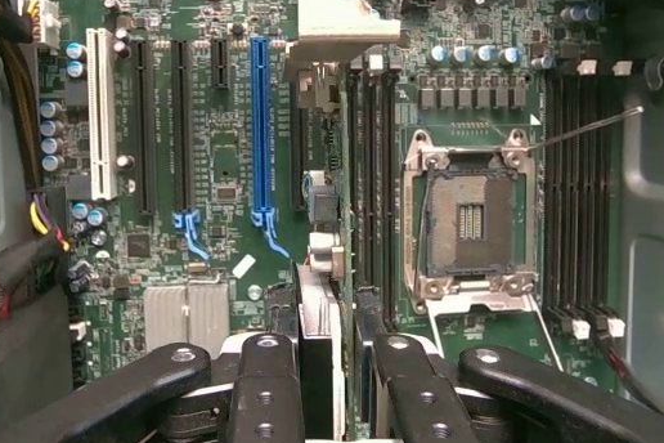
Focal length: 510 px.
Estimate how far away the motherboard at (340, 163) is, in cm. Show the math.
True size ≈ 27.0 cm
Edge pixels: (43, 161), (543, 166)
Size in the image = sqrt((543 - 43)^2 + (166 - 161)^2) = 500 px
Distance = focal length * true size / size in the image = 510 * 27.0 / 500 = 27.5 cm
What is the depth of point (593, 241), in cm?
28.8
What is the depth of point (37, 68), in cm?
26.2
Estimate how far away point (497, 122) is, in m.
0.282
